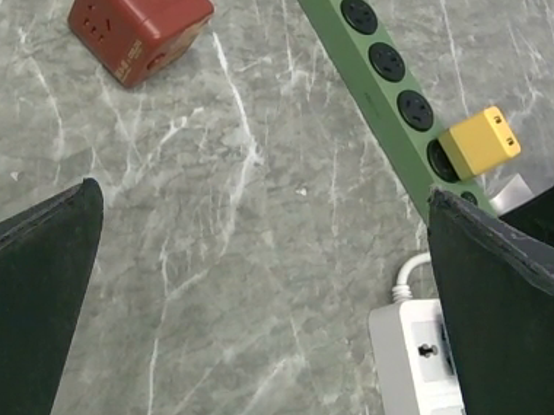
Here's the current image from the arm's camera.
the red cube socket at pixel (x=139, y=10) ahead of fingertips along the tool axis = 165 millimetres
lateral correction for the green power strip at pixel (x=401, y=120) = right
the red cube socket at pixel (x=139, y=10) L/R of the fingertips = left
